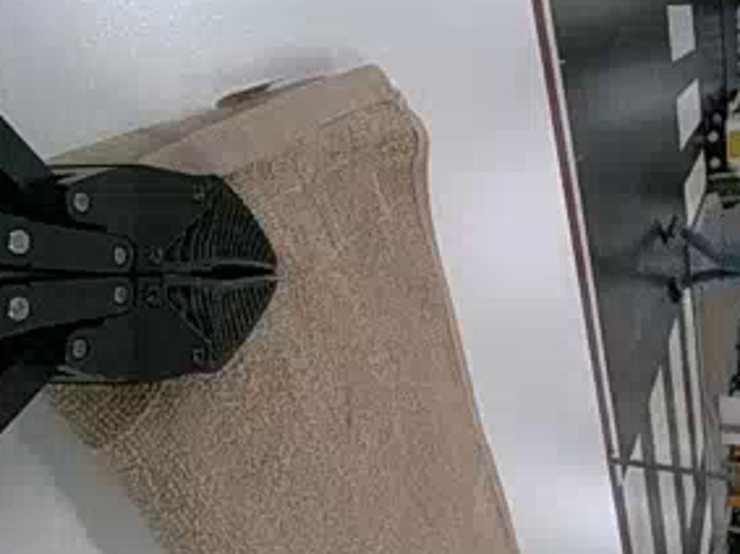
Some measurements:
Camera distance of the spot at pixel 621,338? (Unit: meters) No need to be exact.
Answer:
That's 3.11 meters.
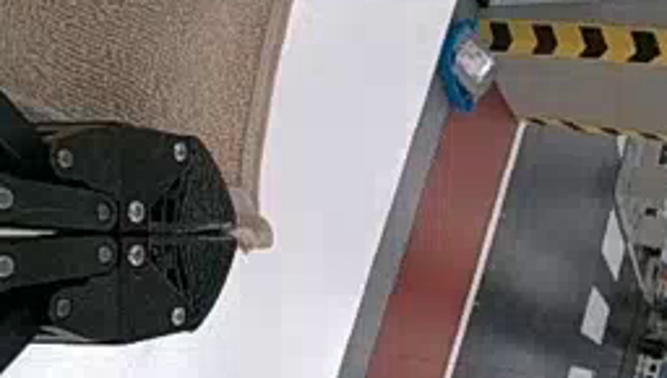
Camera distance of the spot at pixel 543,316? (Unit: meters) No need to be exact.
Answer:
That's 4.44 meters.
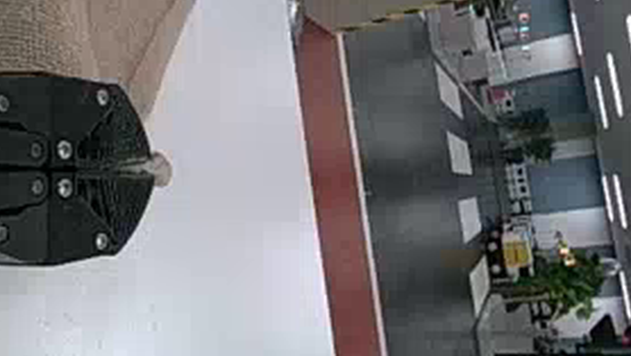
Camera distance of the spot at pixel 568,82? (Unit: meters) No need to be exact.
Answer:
That's 13.81 meters.
